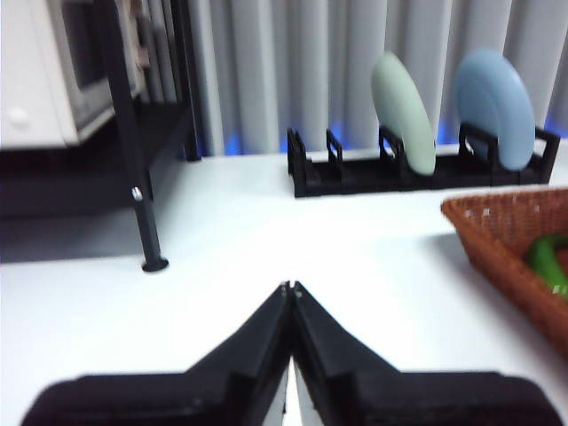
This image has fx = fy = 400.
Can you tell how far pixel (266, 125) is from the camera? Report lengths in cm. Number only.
79.3

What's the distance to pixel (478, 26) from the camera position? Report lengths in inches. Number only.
30.8

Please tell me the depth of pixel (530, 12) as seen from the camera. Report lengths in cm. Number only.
78.5

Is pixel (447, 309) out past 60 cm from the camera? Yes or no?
No.

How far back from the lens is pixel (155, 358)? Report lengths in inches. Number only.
13.0

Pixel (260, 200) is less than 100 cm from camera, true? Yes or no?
Yes.

